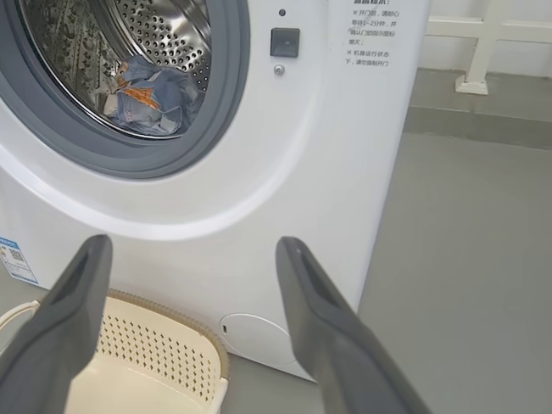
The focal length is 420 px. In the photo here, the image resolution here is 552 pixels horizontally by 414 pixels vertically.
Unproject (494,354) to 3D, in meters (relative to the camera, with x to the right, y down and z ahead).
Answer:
(0.311, 0.215, 0.676)

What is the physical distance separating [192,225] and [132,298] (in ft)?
0.48

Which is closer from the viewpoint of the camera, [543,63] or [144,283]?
[144,283]

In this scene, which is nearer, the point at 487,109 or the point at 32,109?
the point at 32,109

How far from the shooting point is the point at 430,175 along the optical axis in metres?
1.04

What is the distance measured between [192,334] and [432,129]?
0.90 meters

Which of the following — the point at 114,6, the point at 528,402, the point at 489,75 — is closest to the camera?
the point at 528,402

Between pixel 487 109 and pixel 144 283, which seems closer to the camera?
pixel 144 283

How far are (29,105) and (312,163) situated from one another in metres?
0.35

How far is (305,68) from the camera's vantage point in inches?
13.66

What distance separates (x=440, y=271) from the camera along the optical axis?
802mm

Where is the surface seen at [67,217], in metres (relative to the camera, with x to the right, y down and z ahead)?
(-0.284, 0.014, 0.525)

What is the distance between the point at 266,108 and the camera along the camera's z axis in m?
0.38

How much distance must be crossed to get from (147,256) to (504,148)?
957 millimetres

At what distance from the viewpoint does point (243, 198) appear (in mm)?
440

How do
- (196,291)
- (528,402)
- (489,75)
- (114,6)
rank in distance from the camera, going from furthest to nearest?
(489,75) > (114,6) > (528,402) > (196,291)

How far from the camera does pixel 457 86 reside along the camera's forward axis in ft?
4.03

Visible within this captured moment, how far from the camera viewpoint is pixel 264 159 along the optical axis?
0.41 m

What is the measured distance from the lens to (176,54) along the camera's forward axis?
0.74 m

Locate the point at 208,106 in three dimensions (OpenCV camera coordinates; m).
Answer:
(-0.064, -0.094, 0.388)

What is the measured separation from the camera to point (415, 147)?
3.721 ft

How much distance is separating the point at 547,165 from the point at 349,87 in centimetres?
92.8

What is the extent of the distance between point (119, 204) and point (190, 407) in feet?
0.99
